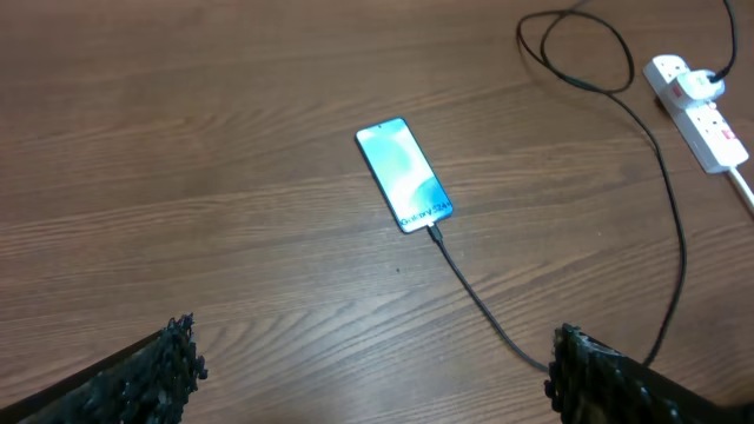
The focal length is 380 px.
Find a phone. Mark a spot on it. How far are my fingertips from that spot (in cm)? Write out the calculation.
Where the fingertips would meet: at (374, 348), depth: about 9.5 cm
Phone: at (415, 194), depth: about 49.5 cm
Forward = object depth - fingertip depth = 49.5 - 9.5 = 40.0 cm
Right of the fingertips: about 4.9 cm
Down from the fingertips: about -5.7 cm
Distance = sqrt(forward^2 + right^2 + down^2) = sqrt(40.0^2 + 4.9^2 + (-5.7)^2) = 40.7 cm
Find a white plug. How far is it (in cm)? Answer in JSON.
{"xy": [685, 88], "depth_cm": 56.3}
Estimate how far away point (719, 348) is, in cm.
47.0
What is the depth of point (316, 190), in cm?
49.0
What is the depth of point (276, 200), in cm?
47.9
